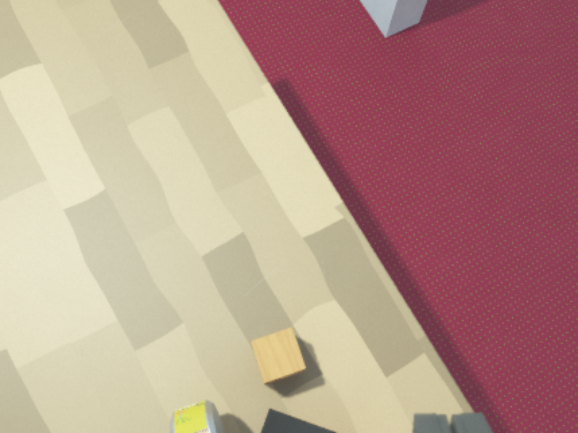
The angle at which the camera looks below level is 70 degrees.
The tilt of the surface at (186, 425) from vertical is 50 degrees.
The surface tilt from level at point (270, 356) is 0 degrees.
